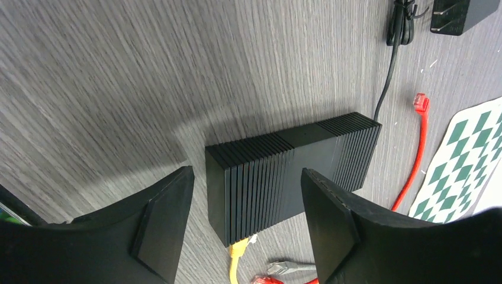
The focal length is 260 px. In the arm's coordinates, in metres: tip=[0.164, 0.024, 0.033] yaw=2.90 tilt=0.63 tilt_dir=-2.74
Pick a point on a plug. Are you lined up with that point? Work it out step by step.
Plug: pixel (457, 14)
Where the gripper would land if lowered straight down: (244, 173)
Gap right in the picture ≈ 0.196 m
Gap up in the picture ≈ 0.080 m
Picture right, in the arm's axes = (cos(yaw), sin(yaw)) = (cos(2.90), sin(2.90)) = (-0.971, 0.239)
Picture up, in the arm's axes = (-sin(yaw), cos(yaw)) = (-0.239, -0.971)
Move = gap right × picture right + gap up × picture up = 0.196 × (-0.971, 0.239) + 0.080 × (-0.239, -0.971) = (-0.209, -0.031) m
Goal = tip + move = (0.164, 0.024) + (-0.209, -0.031) = (-0.045, -0.007) m
Length of the move = √((-0.209)² + (-0.031)²) = 0.211 m
Lined up (within 0.02 m)? 0.211 ≥ 0.02, so no
